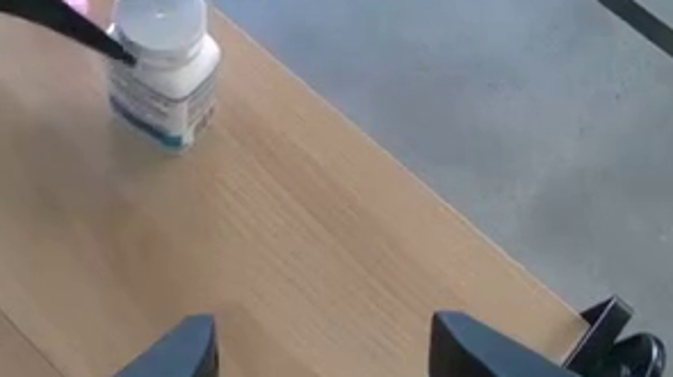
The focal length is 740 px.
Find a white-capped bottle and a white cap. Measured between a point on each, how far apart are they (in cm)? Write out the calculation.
White-capped bottle: pixel (163, 90), depth ≈ 33.2 cm
White cap: pixel (156, 5), depth ≈ 31.6 cm
Offset in the image plane ≈ 3.3 cm
Depth offset = 33.2 - 31.6 = 1.6 cm
Straight-line distance = sqrt(offset in the image plane^2 + depth offset^2) = sqrt(3.3^2 + 1.6^2) = 3.7 cm
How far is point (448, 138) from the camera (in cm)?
159.3
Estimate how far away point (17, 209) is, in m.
0.360
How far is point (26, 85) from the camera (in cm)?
38.6
